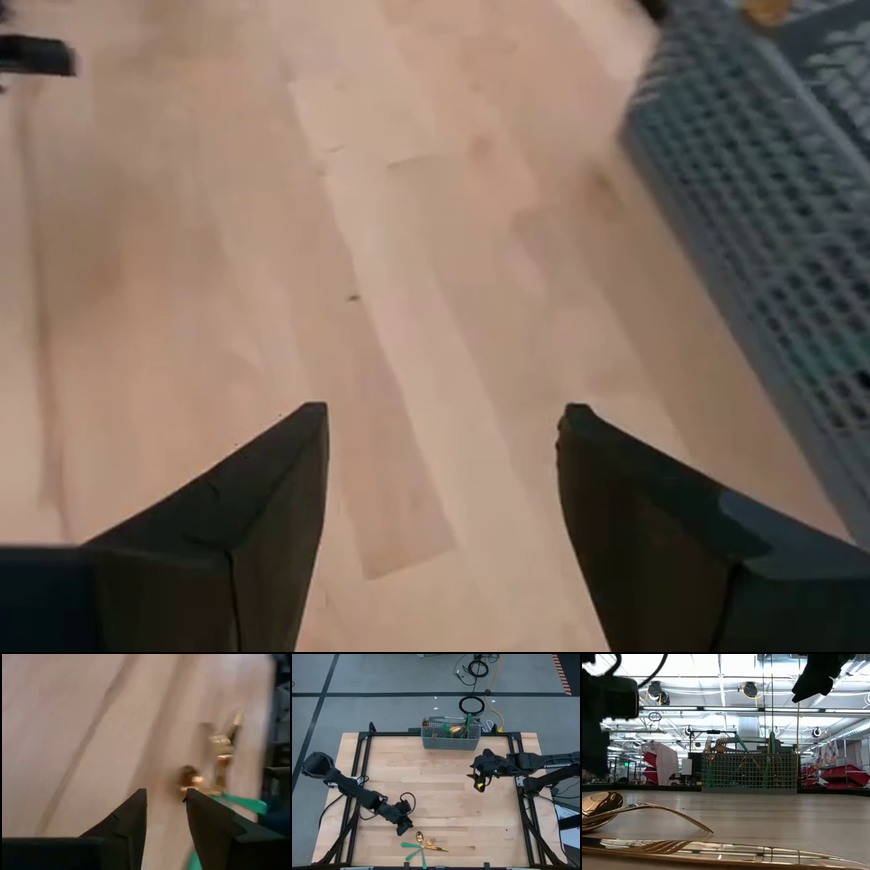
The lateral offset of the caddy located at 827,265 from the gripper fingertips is 0.20 m to the right.
